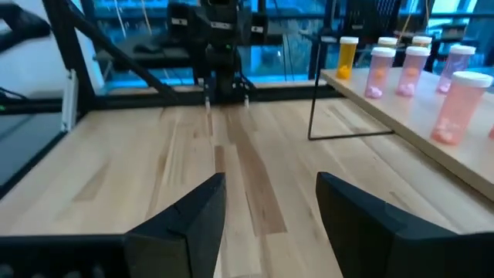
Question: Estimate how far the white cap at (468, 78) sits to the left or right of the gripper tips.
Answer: 17.3cm to the right, more or less.

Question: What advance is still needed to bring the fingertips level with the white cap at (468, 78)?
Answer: Looks like 11.9cm.

